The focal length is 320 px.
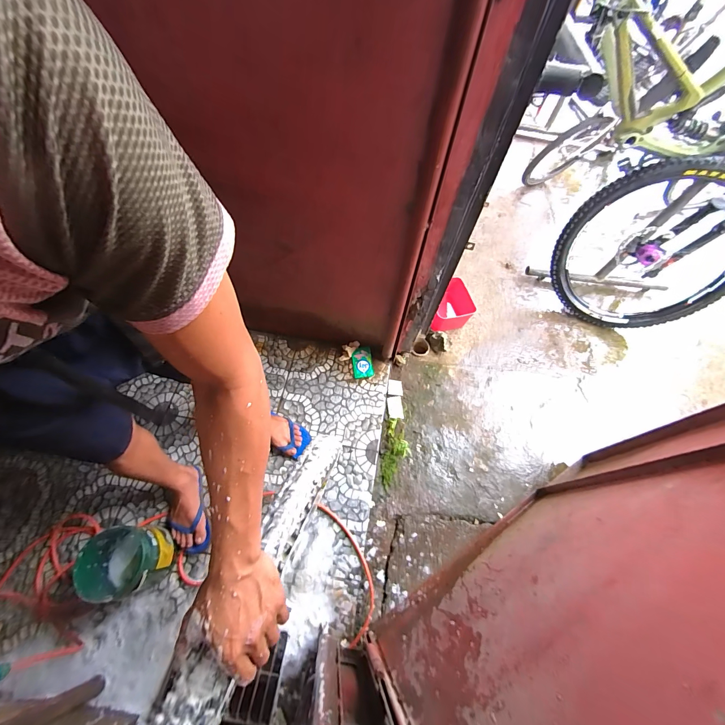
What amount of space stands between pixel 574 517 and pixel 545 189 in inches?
79.64

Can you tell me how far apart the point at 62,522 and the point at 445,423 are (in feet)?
4.247

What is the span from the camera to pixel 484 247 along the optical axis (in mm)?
1740

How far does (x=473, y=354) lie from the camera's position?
1427mm

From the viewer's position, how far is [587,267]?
5.176 ft

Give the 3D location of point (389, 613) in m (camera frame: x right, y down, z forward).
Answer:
(0.081, 0.742, 0.951)

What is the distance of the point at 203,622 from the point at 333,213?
80.2 centimetres

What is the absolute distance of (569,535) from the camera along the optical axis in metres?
0.684

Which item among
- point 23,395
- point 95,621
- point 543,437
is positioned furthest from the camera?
point 543,437

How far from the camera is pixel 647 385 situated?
1441 millimetres

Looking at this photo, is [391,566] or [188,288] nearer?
[188,288]

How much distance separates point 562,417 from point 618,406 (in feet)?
1.149

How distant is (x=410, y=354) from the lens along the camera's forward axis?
139.2cm

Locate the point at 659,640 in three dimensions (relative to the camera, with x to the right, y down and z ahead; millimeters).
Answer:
(312, 292, 338)

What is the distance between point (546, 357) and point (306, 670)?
1.409 m

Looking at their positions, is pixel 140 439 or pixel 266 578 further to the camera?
pixel 140 439

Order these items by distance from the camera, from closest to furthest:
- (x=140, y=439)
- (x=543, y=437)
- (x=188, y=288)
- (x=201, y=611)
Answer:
(x=188, y=288) → (x=201, y=611) → (x=140, y=439) → (x=543, y=437)

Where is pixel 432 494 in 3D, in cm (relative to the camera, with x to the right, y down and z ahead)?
(24.9, 46.7, 113.8)

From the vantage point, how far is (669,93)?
103.5 centimetres

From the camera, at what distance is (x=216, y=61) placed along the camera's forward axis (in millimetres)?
602

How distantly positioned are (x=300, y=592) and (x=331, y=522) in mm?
206

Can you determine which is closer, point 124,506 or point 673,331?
point 124,506

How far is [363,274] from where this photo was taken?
97.4 cm
